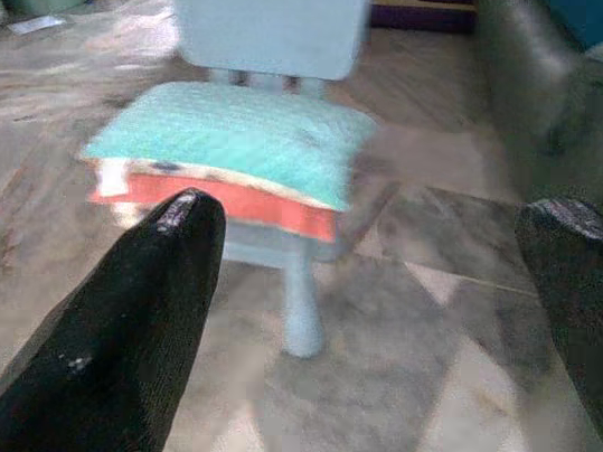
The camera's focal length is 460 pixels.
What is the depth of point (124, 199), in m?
0.777
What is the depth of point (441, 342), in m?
0.975
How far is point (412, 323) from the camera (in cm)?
101.0
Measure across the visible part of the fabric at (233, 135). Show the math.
Real span ≈ 41.3 cm
Edges: (121, 112), (351, 159)
Span in the image = √((351 − 121)² + (159 − 112)²) = 235 px
